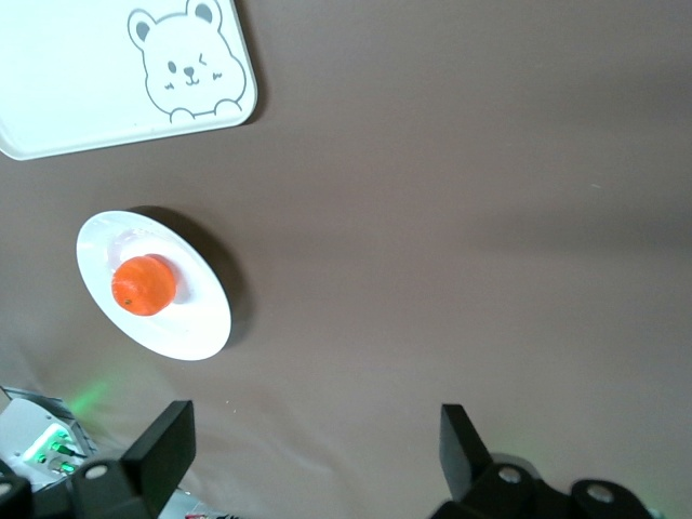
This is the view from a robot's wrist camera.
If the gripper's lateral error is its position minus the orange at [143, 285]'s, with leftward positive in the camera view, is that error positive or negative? negative
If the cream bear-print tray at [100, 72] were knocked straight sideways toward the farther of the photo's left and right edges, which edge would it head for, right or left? right
